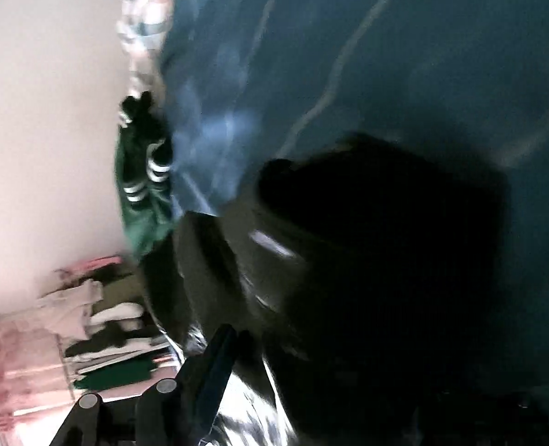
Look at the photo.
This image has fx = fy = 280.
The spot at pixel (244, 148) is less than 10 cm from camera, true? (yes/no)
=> No.
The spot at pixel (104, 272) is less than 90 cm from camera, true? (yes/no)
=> No.
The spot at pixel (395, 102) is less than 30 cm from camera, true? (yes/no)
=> Yes.
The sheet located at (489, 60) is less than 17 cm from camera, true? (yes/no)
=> Yes.
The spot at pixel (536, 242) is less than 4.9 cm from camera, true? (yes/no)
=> No.
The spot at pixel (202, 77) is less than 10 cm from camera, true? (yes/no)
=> No.
